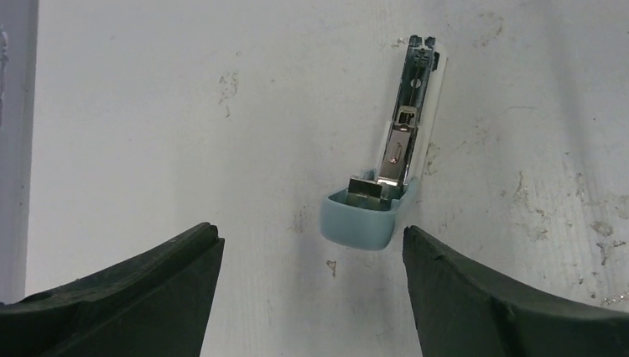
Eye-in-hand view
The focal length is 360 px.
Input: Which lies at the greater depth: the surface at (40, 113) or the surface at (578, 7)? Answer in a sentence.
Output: Seen from the camera, of the surface at (40, 113) and the surface at (578, 7) the further one is the surface at (40, 113).
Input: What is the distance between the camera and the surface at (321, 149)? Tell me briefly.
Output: The surface at (321, 149) sits 258 mm from the camera.
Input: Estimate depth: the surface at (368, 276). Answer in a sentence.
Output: The distance from the camera to the surface at (368, 276) comes out to 235 mm.
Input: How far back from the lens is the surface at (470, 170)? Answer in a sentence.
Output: Measured from the camera, the surface at (470, 170) is 227 mm away.
